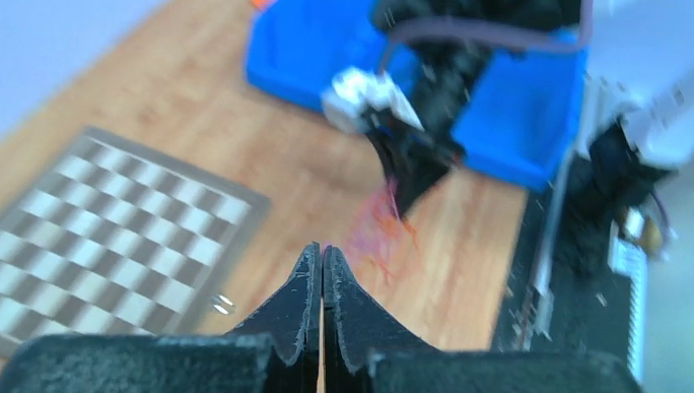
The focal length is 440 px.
[request] Any idea how far the blue bin at x=315, y=37 is from the point at x=71, y=301?
[reply] The segment joining the blue bin at x=315, y=37 and the point at x=71, y=301 has a length of 56.6 cm.
[request] Estimate, in the real 3D scene, the distance from the point at x=492, y=289 to the point at x=65, y=343.
[reply] From the point at x=492, y=289 to the point at x=65, y=343 it is 56.8 cm.
[request] Given 23 cm, is the point at x=492, y=289 nearer the camera than that? Return a boolean.
[reply] False
[request] What is the distance between the camera and the blue bin at x=315, y=37?
[reply] The depth of the blue bin at x=315, y=37 is 78.1 cm.
[request] Give an estimate of the distance between the point at x=607, y=336 and the point at x=265, y=61.
[reply] Taking depth into account, the point at x=607, y=336 and the point at x=265, y=61 are 59.5 cm apart.
[request] What is the direct line distance between the point at x=518, y=197 and the point at x=44, y=88?
[reply] A string stretched from the point at x=518, y=197 to the point at x=44, y=88 would measure 71.2 cm.
